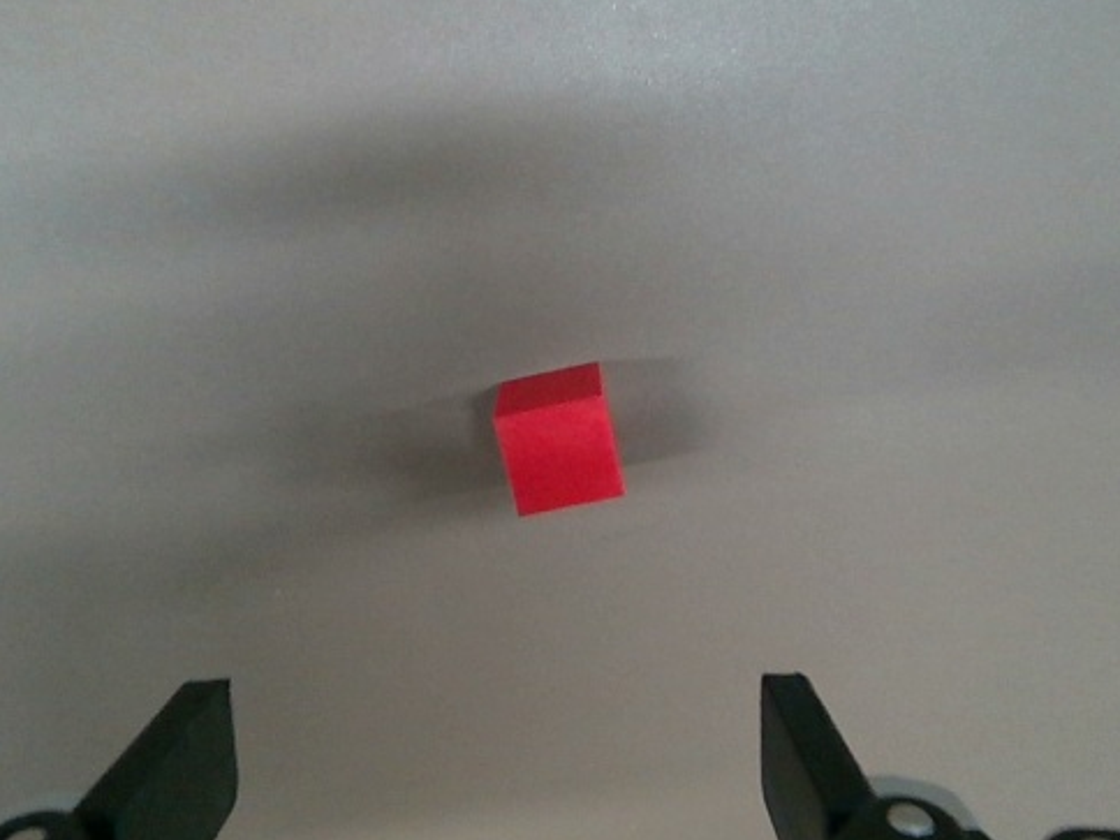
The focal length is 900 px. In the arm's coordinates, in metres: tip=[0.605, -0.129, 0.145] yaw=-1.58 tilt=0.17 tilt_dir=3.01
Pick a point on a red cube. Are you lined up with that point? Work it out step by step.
Red cube: at (558, 438)
Going straight down, the gripper lands at: (527, 448)
Error right in the picture ≈ 0.010 m
Error up in the picture ≈ 0.003 m
Picture right, in the arm's axes = (cos(yaw), sin(yaw)) = (cos(-1.58), sin(-1.58)) = (-0.009, -1.000)
Picture up, in the arm's axes = (-sin(yaw), cos(yaw)) = (1.000, -0.009)
Move = error right * picture right + error up * picture up = 0.010 * (-0.009, -1.000) + 0.003 * (1.000, -0.009) = (0.003, -0.010) m
Goal = tip + move = (0.605, -0.129) + (0.003, -0.010) = (0.608, -0.139) m
Length of the move = sqrt(0.003^2 + (-0.010)^2) = 0.010 m
Lined up (within 0.02 m)? 0.010 < 0.02, so yes
